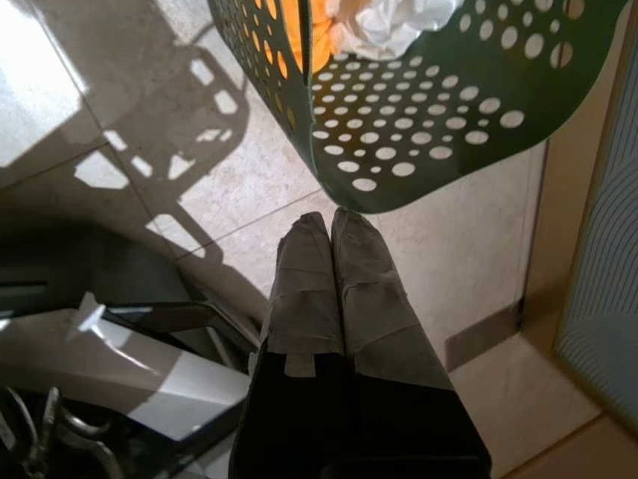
I'd like the distance from the camera to the basket at [406, 117]. Answer in a sentence.
The picture puts the basket at [406, 117] at a depth of 47.5 cm.

What's the distance from my viewpoint to the spot at pixel [68, 258]? Answer in a sentence.
The z-distance from the camera to the spot at pixel [68, 258] is 49.0 cm.

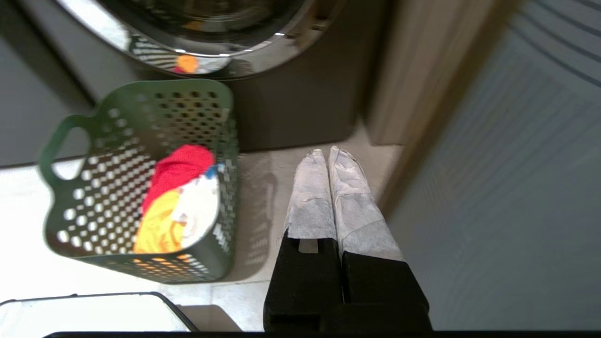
I'd like the distance from the camera to the ribbed panel at [517, 188]. Answer in a sentence.
The picture puts the ribbed panel at [517, 188] at a depth of 25.4 cm.

What's the distance from my viewpoint to the basket at [141, 188]? Answer in a sentence.
The z-distance from the camera to the basket at [141, 188] is 73.3 cm.

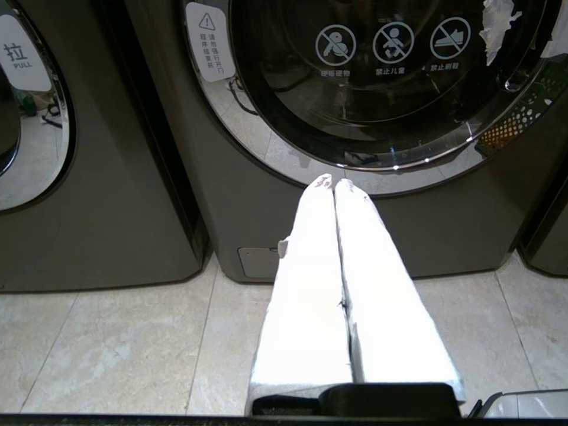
I'd like the distance from the camera to the pale tiled floor at [96, 342]. Answer in a sentence.
The picture puts the pale tiled floor at [96, 342] at a depth of 85.9 cm.

What's the distance from my viewpoint to the spot at pixel [28, 269]? Answer in a sentence.
The z-distance from the camera to the spot at pixel [28, 269] is 87.6 cm.

